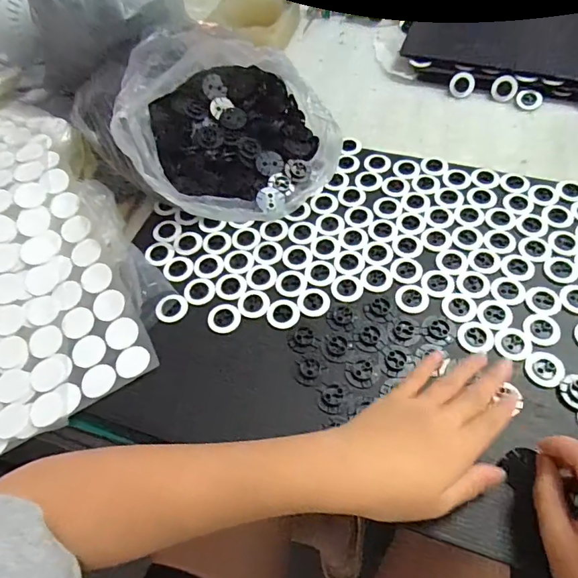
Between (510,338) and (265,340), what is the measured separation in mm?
202

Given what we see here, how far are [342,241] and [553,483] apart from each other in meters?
0.253

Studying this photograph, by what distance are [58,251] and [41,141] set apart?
0.433 feet

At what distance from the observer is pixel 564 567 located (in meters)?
0.260

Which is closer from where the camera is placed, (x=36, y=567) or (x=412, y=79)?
(x=36, y=567)

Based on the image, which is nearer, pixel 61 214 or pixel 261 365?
pixel 261 365

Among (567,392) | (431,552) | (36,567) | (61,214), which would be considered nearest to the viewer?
(36,567)

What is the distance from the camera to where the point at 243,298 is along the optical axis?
41.2 centimetres

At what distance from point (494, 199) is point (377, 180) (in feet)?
0.380

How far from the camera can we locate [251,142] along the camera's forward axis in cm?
48.1

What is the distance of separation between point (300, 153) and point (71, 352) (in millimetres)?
289

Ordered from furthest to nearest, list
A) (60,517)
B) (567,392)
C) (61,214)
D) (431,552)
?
1. (431,552)
2. (61,214)
3. (567,392)
4. (60,517)

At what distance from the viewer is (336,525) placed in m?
0.866

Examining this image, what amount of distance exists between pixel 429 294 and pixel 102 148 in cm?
35.1

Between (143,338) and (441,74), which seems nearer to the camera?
(143,338)

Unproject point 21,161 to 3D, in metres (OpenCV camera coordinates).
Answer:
(-0.266, -0.127, 0.460)

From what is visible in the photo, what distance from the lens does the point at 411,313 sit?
395mm

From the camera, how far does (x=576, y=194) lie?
453mm

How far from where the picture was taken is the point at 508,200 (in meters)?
0.455

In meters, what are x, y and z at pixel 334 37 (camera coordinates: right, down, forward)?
(0.063, -0.351, 0.645)

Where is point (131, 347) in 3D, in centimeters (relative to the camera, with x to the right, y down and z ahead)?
(-13.4, 5.0, 39.2)

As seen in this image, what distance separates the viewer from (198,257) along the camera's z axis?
44.2 centimetres

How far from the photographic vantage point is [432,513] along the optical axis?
283mm
